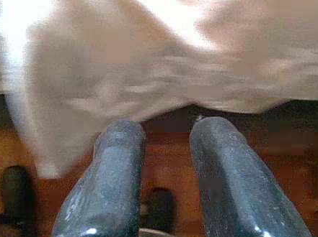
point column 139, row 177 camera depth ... 3 inches
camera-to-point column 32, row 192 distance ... 27 inches
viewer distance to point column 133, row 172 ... 3 inches
